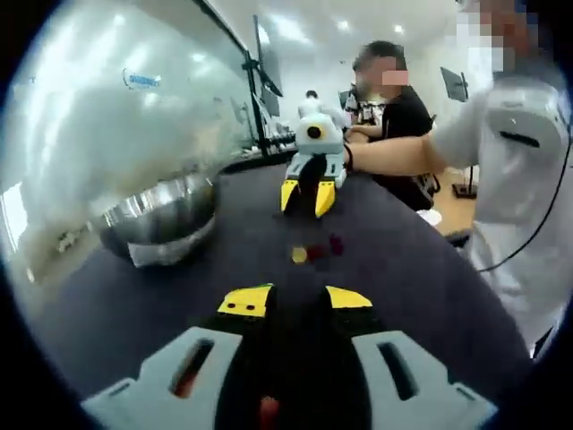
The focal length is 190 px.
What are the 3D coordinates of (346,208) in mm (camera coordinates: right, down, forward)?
(84, -2, 282)

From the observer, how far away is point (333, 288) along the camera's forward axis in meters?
0.106

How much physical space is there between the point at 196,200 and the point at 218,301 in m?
0.102

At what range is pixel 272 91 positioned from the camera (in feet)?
3.320

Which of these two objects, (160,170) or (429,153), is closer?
(429,153)

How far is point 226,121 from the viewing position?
4.907 ft

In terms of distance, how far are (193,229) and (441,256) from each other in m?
0.256

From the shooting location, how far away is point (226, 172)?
1.332 meters

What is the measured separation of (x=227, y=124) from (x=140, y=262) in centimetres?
166.2

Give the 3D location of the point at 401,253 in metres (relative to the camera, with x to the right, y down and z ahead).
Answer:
(0.107, 0.044, 0.160)

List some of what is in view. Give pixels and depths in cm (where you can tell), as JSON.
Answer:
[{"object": "bowl", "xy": [159, 215], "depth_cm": 14.4}, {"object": "candies", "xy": [313, 252], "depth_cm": 18.9}, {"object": "dark table", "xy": [134, 305]}]

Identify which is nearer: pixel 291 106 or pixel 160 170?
pixel 160 170

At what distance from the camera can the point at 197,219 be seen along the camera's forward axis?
0.603 feet

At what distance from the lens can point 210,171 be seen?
122.6 cm

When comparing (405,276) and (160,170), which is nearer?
(405,276)

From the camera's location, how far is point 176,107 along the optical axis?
0.770 metres

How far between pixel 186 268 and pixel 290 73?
3888 mm

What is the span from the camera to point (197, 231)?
189 millimetres
